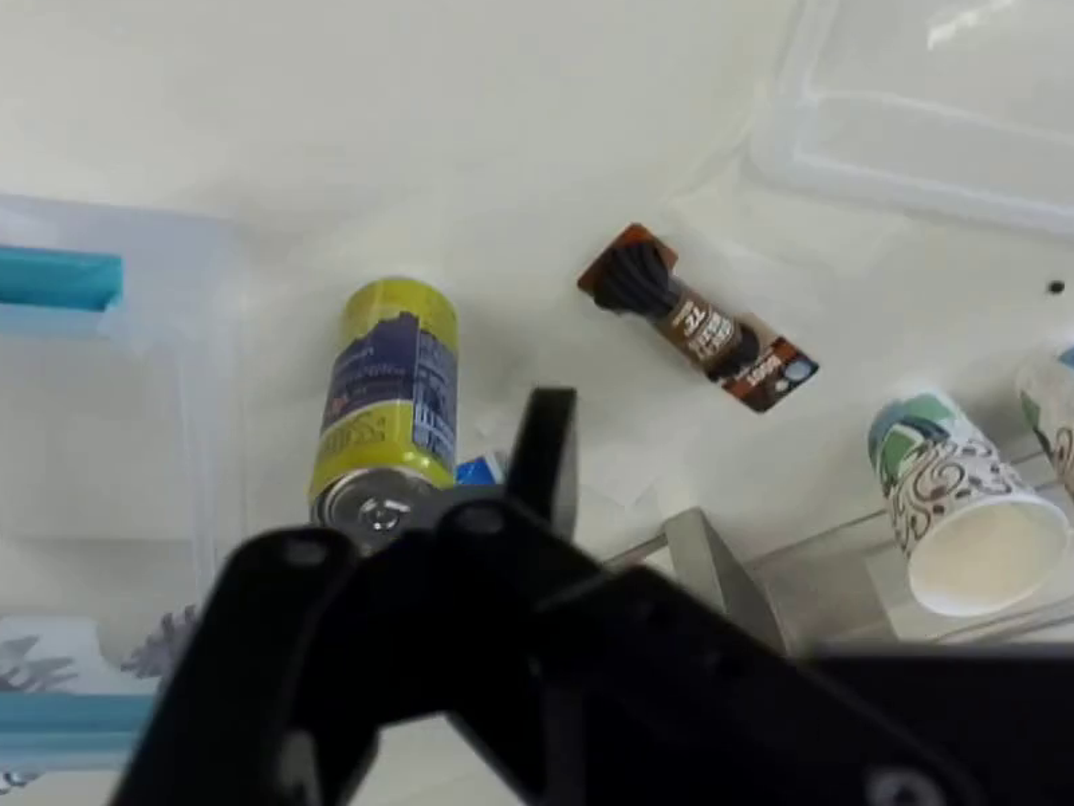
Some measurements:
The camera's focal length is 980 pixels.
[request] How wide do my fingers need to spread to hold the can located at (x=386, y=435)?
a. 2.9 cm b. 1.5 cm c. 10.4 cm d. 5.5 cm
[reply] d.
